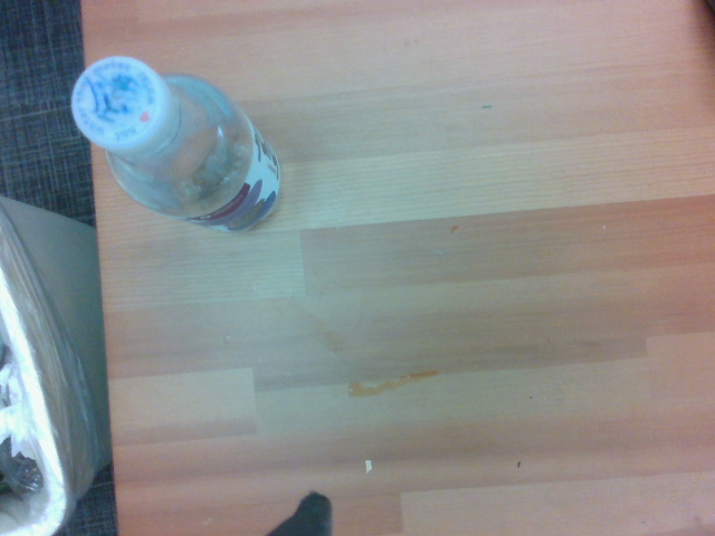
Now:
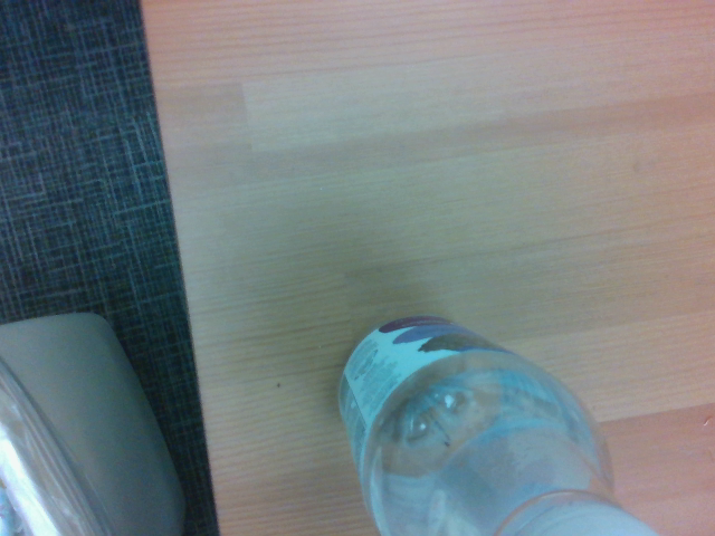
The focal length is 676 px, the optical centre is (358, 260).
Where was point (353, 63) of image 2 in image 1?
out of view
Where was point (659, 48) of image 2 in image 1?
out of view
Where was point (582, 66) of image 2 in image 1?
out of view
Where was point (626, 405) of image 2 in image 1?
[341, 216]
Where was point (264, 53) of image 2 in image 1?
out of view
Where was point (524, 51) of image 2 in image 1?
out of view
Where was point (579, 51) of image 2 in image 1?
out of view
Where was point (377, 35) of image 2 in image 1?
out of view
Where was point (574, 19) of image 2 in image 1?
out of view
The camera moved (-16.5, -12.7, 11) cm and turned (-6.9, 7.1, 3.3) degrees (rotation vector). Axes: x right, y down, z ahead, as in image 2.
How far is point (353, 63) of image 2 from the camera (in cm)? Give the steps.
In image 1: out of view, so can't triangulate
Depth ≈ 24.9 cm
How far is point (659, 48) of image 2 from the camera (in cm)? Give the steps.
In image 1: out of view, so can't triangulate
Depth ≈ 26.1 cm
